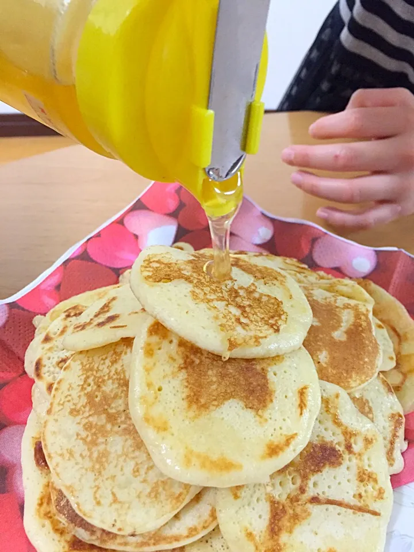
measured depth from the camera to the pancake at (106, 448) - 12.0 inches
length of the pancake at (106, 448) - 3.3 inches
